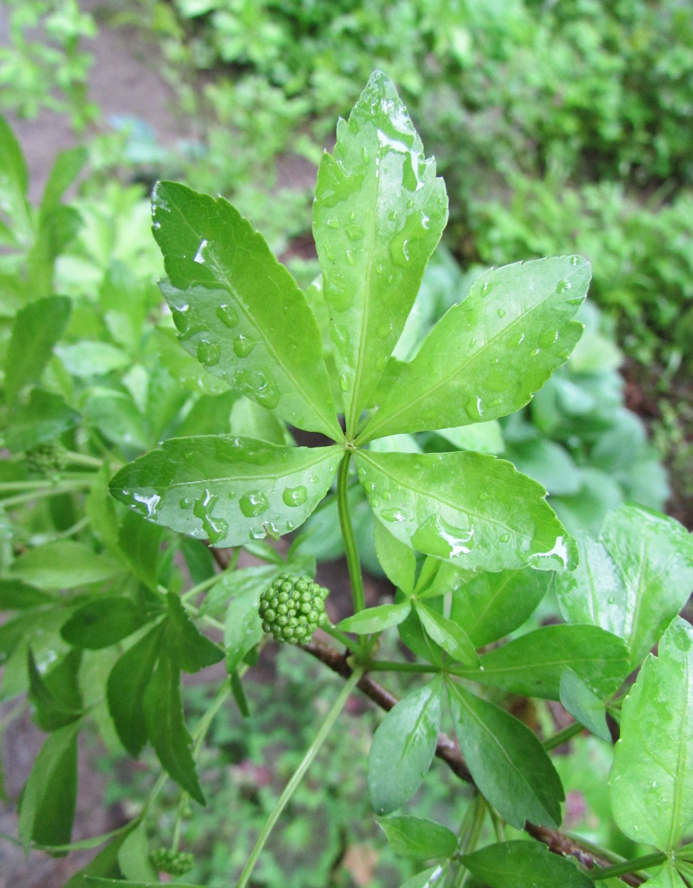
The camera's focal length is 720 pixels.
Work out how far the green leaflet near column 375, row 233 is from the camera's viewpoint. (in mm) 96 millimetres
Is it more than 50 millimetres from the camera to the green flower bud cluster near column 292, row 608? yes
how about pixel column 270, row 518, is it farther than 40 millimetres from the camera yes
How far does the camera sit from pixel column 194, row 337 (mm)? 92 millimetres
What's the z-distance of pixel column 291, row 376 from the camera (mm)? 100 millimetres
